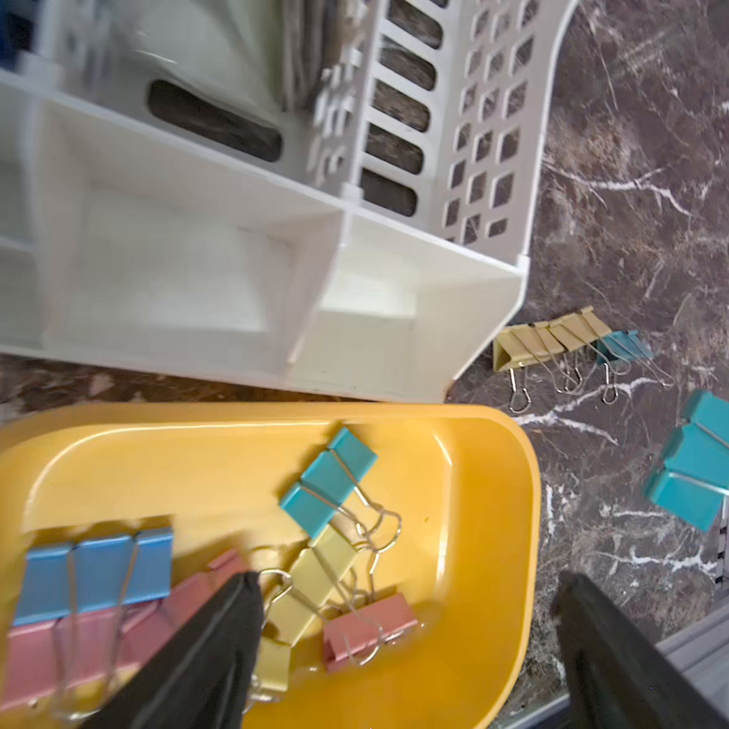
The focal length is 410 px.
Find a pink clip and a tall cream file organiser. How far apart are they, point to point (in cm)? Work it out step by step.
Pink clip: at (350, 636), depth ≈ 22.4 cm
Tall cream file organiser: at (47, 226), depth ≈ 11.3 cm
Offset across the image ≈ 18.9 cm
Depth offset = 22.4 - 11.3 = 11.1 cm
Distance = √(offset across the image² + depth offset²) = √(18.9² + 11.1²) = 21.9 cm
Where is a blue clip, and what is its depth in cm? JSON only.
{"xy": [42, 603], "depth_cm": 15.7}
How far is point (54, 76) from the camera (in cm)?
9.7
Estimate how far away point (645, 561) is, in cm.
39.3
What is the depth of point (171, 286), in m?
0.165
